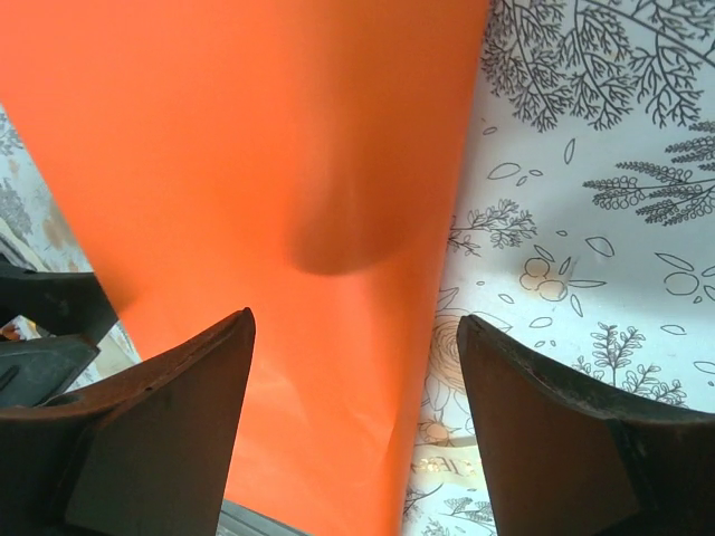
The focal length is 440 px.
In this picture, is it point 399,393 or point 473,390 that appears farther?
point 399,393

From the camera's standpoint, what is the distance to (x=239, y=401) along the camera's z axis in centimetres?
13.3

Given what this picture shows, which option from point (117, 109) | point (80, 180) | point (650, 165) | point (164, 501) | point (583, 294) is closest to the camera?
point (164, 501)

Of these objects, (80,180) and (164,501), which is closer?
(164,501)

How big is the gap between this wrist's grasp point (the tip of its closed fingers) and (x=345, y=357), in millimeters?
40

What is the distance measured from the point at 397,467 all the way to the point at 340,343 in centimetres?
7.7

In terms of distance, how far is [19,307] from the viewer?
0.954 ft

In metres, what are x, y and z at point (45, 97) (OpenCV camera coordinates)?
(-0.144, -0.077, 0.200)

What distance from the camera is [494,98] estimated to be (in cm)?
13.9

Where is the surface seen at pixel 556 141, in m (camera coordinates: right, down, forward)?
(0.060, -0.038, 0.133)

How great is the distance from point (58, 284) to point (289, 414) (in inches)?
7.47

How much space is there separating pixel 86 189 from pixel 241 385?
147 millimetres

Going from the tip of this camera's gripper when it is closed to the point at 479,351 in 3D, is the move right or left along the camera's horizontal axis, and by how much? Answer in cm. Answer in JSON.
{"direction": "right", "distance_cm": 3.5}

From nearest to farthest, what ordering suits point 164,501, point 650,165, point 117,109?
point 164,501 < point 650,165 < point 117,109

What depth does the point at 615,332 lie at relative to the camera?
0.15 m

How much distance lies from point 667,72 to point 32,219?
50.4cm

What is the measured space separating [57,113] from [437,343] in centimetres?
20.3

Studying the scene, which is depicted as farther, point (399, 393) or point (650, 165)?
point (399, 393)

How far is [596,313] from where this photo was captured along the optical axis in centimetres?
14.8

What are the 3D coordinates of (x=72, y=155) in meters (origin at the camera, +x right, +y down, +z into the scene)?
(-0.138, -0.053, 0.208)

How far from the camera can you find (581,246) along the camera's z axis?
0.14 meters

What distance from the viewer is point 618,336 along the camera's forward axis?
5.78 inches

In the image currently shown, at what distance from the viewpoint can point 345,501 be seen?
0.24 meters

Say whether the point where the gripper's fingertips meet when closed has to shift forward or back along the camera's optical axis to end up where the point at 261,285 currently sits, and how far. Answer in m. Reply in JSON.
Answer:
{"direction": "forward", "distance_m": 0.037}

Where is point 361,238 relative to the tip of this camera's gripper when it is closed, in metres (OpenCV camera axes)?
(0.002, -0.029, 0.005)

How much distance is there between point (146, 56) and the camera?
16.3 cm

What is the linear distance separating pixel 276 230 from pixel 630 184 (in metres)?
0.12
